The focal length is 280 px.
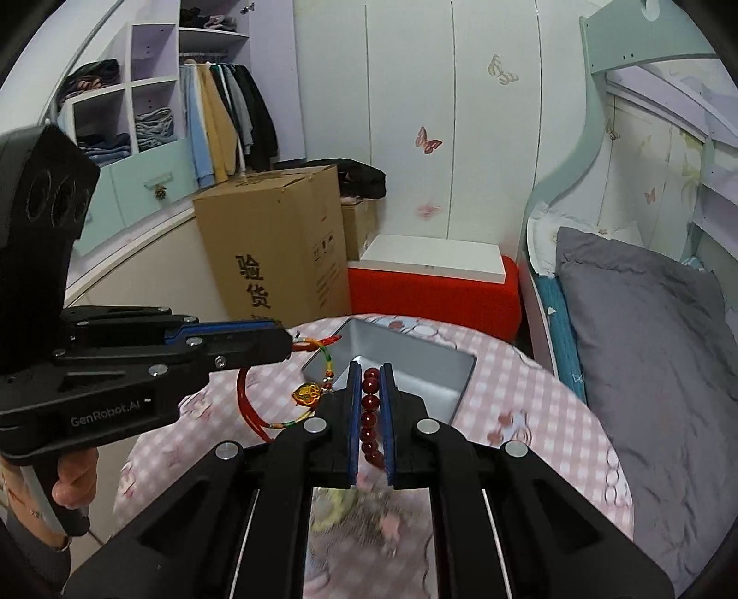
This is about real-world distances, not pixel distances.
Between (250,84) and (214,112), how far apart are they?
0.968ft

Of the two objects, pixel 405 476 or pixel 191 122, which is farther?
pixel 191 122

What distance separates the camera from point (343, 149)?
1.260 m

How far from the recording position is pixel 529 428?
0.805ft

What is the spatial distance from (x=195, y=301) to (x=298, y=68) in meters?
1.204

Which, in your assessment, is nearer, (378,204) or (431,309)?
(431,309)

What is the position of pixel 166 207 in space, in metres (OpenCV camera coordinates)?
(-0.749, -0.348, 0.828)

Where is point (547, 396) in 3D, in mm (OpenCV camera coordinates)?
(210, 113, 273)

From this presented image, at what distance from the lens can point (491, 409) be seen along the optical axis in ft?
0.895

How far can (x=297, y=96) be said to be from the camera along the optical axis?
1.098 metres

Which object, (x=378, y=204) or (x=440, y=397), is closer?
(x=440, y=397)

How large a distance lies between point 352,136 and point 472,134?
0.565 meters

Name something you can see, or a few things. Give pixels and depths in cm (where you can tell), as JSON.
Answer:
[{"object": "dark red bead bracelet", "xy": [370, 415]}, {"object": "red cord bracelet", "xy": [254, 419]}, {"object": "open grey box", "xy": [415, 369], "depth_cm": 30.6}, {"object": "checked tablecloth", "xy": [531, 401], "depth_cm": 27.2}]

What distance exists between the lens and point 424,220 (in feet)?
4.477

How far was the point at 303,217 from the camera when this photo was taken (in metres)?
0.790

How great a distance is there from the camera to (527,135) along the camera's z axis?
37.75 inches

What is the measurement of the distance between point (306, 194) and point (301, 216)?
0.228 feet

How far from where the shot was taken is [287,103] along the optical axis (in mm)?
1113
